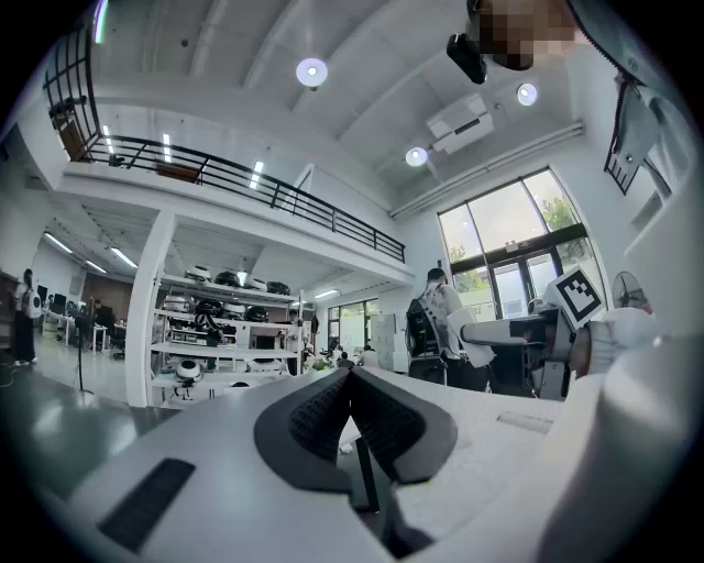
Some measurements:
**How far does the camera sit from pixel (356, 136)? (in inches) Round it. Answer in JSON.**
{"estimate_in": 141}

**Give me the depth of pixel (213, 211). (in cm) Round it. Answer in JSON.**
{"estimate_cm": 177}

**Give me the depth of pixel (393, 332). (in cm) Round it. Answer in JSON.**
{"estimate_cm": 447}

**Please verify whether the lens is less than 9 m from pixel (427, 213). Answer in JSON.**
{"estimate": true}

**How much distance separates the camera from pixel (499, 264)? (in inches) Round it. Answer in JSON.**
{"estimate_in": 129}

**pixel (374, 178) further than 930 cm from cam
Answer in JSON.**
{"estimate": false}

